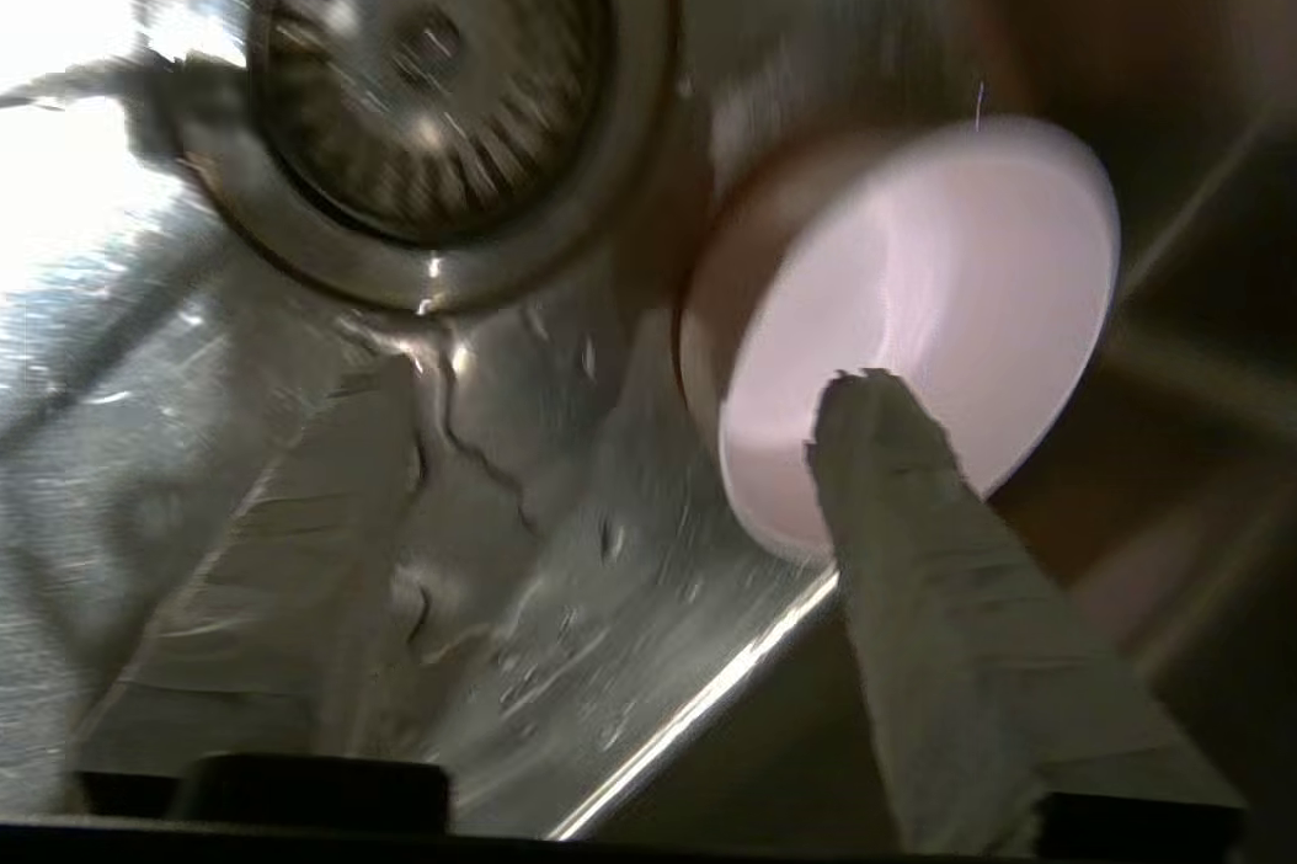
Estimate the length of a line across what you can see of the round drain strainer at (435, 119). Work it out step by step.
True span ≈ 7.9 cm
Endpoints: (260, 119), (588, 119)
Apparent span = 588 - 260 = 328 px
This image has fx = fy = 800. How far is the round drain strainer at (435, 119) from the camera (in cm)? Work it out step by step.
Distance = focal length × true span / apparent span = 800 × 7.9 / 328 = 19.3 cm
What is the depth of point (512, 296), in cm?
21.6
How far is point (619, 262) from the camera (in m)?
0.22
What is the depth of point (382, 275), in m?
0.20
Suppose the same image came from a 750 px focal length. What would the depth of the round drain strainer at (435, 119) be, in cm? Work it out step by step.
Distance = focal length × true span / apparent span = 750 × 7.9 / 328 = 18.1 cm
